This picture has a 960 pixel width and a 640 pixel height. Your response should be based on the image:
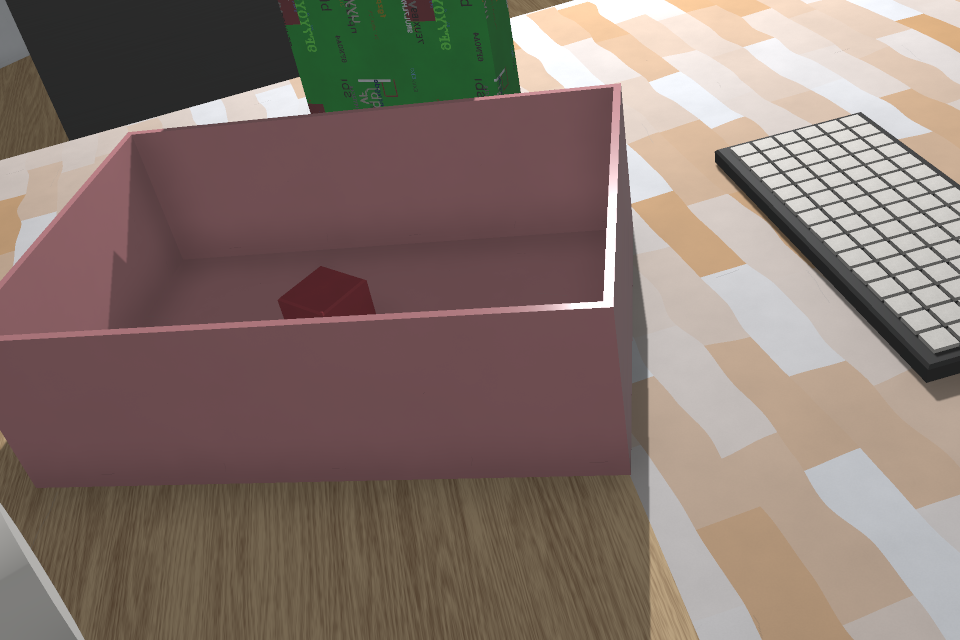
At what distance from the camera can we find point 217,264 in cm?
82.2

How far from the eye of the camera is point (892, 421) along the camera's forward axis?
1.860ft

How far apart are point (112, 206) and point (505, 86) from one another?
1.107 ft

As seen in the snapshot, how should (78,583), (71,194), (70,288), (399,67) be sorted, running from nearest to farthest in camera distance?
(78,583)
(70,288)
(399,67)
(71,194)

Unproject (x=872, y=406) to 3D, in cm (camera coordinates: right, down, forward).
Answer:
(22.8, 5.0, 57.9)

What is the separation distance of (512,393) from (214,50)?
168.5 centimetres

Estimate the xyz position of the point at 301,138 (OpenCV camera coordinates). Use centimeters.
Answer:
(-13.5, -13.7, 75.2)

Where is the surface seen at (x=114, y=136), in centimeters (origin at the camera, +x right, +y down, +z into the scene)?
(-39.7, -19.9, 108.1)

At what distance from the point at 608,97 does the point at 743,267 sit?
6.04 inches

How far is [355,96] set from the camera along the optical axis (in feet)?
2.94

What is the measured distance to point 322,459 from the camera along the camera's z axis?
0.59 metres

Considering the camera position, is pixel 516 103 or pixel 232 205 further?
pixel 232 205

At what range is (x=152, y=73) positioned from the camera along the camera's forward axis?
2.01 metres

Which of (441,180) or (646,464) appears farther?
(441,180)

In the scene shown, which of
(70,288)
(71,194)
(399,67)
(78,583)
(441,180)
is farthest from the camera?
(71,194)

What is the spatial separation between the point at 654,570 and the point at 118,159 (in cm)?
49.9

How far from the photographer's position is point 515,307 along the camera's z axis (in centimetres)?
50.8

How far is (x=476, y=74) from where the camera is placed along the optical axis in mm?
838

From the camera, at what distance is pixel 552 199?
0.76 m

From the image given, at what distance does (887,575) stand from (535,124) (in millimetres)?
388

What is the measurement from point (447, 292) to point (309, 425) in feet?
0.64

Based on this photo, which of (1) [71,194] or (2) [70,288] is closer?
(2) [70,288]

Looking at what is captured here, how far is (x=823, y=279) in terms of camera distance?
680 mm
